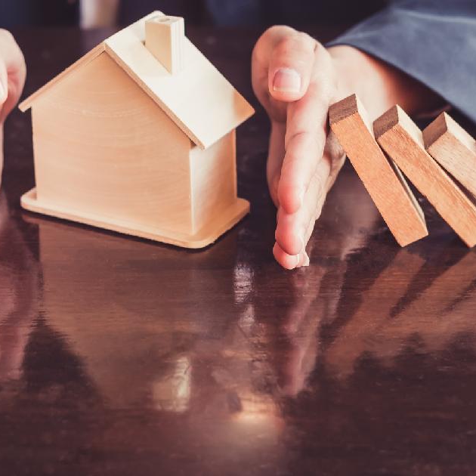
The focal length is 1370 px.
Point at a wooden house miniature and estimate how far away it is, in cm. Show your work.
Pixel: (140, 140)
Edges: (77, 61), (219, 236)
Size in the image = √((219 - 77)² + (236 - 61)²) = 225 px
Actual size ≈ 10.5 cm
Distance from the camera = focal length · actual size / size in the image = 1370 · 10.5 / 225 = 63.9 cm
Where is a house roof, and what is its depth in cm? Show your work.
Pixel: (168, 91)
Edges: (86, 53), (249, 115)
Size in the image = √((249 - 86)² + (115 - 53)²) = 174 px
Actual size ≈ 8.0 cm
Distance from the camera = focal length · actual size / size in the image = 1370 · 8.0 / 174 = 63.0 cm
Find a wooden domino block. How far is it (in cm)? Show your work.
Pixel: (377, 171)
Edges: (338, 102), (416, 239)
Size in the image = √((416 - 338)² + (239 - 102)²) = 158 px
Actual size ≈ 7.2 cm
Distance from the camera = focal length · actual size / size in the image = 1370 · 7.2 / 158 = 62.4 cm
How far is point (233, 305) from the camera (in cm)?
58.3
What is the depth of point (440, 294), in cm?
59.3
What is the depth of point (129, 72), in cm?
61.5
